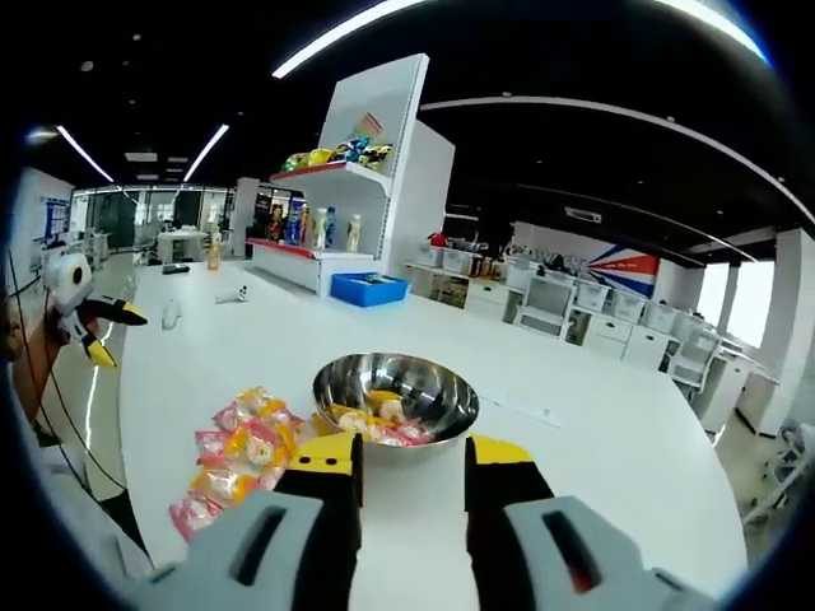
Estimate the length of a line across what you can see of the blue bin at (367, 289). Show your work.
True span: about 31.8 cm
Edge pixels: (330, 290), (406, 290)
Span in the image = 406 - 330 = 76 px
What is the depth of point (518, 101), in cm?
196.6
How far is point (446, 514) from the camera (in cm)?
22.5
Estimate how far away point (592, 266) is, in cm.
576.2
